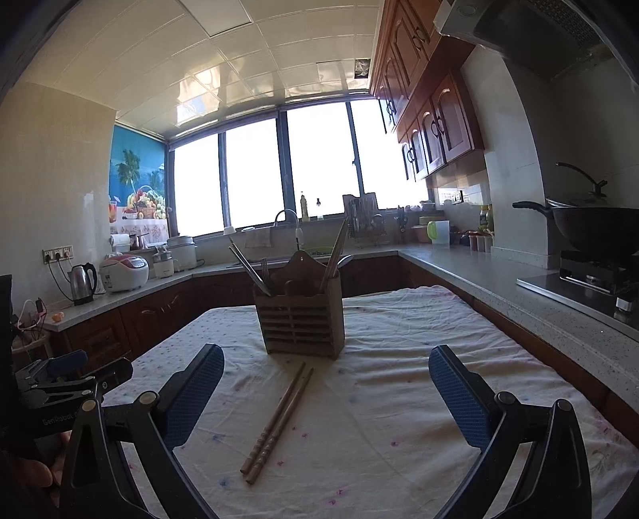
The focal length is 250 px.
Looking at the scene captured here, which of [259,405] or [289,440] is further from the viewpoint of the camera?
[259,405]

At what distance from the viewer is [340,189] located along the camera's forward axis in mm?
2182

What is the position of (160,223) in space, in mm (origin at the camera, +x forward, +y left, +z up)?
(2167, 1648, 399)

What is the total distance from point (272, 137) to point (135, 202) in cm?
146.4

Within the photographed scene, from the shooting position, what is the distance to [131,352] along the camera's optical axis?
0.93 m

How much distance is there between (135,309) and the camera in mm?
1029

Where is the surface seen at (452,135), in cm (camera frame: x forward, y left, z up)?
(98.4, -65.2, 62.7)

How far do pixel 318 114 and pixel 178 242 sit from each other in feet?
5.78

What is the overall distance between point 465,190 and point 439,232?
0.49m

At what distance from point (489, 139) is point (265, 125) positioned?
6.867 feet

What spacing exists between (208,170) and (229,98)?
0.79m

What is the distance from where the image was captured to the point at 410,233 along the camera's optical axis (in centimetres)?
182.7

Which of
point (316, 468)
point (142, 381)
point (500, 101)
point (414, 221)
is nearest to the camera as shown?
point (316, 468)

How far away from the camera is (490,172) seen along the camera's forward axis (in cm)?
79.4

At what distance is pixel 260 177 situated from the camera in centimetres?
226.1

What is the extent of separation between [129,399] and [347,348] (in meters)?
0.41

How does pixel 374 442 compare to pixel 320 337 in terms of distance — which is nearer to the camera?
pixel 374 442

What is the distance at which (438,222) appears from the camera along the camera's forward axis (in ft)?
4.20

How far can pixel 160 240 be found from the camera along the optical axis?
2.15m

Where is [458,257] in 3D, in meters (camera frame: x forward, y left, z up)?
(0.922, -0.586, 0.015)

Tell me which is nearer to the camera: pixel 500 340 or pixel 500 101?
pixel 500 340

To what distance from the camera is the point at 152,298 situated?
3.901 feet

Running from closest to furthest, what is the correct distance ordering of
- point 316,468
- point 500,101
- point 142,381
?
point 316,468 < point 142,381 < point 500,101
